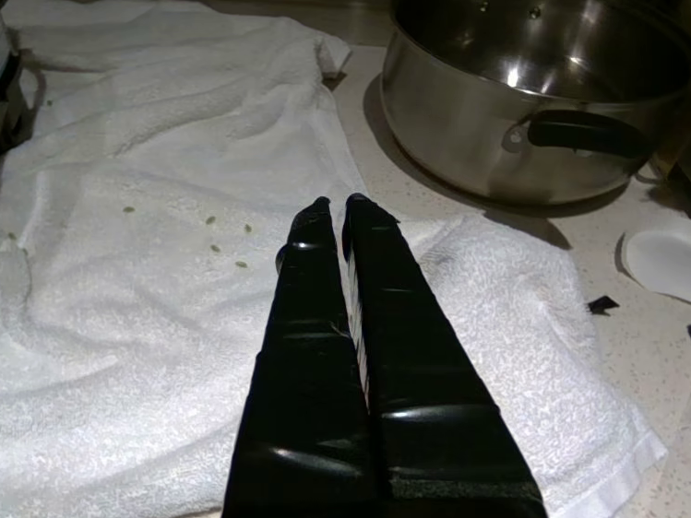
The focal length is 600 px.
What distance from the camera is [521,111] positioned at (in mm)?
417

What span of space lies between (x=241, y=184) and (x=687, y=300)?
33.8 centimetres

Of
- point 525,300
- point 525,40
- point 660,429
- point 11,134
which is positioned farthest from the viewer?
point 525,40

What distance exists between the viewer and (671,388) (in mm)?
389

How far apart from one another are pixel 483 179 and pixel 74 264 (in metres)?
0.30

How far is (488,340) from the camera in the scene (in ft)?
0.97

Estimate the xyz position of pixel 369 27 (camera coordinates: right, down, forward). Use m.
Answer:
(0.026, -0.263, 0.669)

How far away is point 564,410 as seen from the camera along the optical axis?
281 millimetres

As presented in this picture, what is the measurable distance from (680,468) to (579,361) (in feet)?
0.38

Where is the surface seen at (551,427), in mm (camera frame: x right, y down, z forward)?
(92, 76, 279)

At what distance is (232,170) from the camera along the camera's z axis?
479 mm

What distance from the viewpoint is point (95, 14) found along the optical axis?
600 mm

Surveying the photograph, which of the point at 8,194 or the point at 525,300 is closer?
the point at 525,300

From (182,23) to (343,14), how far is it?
0.18 meters

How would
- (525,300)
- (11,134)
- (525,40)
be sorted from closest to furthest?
1. (525,300)
2. (11,134)
3. (525,40)

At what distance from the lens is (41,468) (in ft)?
0.96

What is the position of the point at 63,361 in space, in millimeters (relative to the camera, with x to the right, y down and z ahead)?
(-165, 60, 337)

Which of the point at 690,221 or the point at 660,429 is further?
the point at 690,221

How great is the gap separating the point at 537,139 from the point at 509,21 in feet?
0.88

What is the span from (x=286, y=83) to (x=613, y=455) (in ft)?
1.38

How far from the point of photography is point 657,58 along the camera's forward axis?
0.51 meters

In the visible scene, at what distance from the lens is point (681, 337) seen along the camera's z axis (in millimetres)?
419

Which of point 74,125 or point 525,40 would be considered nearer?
point 74,125
